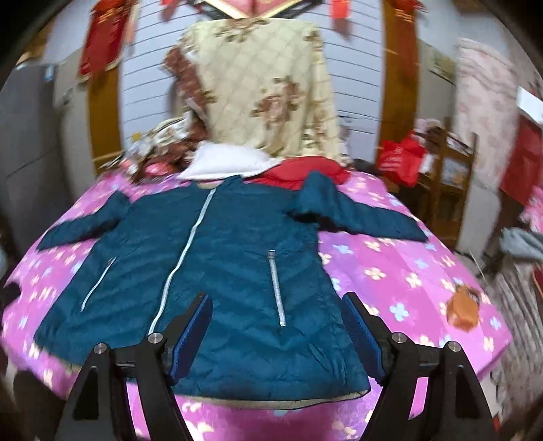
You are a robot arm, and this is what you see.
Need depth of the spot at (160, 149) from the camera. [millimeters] That's 936 millimeters.
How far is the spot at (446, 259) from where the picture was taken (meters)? Roughly 0.438 meters.
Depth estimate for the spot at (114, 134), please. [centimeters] Close to 100.5 centimeters.
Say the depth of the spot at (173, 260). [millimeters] Looks like 364 millimeters.
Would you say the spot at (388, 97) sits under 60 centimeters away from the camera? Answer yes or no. No
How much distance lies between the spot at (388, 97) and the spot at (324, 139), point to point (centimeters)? I'd say 70.8 centimeters.
